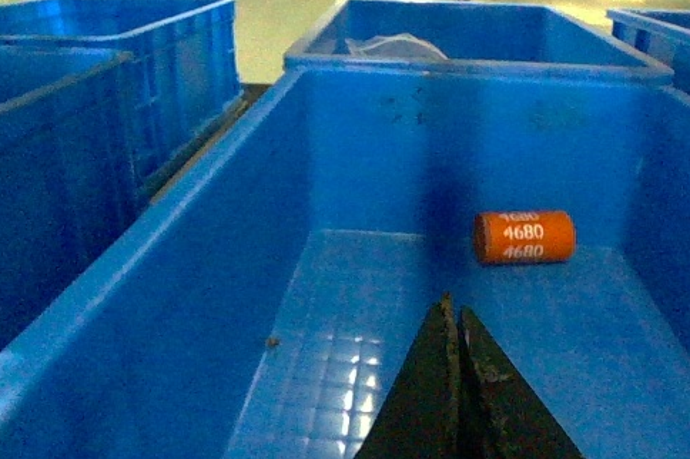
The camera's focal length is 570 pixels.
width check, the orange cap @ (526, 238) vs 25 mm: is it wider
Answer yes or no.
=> Yes
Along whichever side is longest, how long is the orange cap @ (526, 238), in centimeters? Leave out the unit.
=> 8.6
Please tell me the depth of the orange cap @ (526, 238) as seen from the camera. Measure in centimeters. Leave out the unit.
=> 48.3
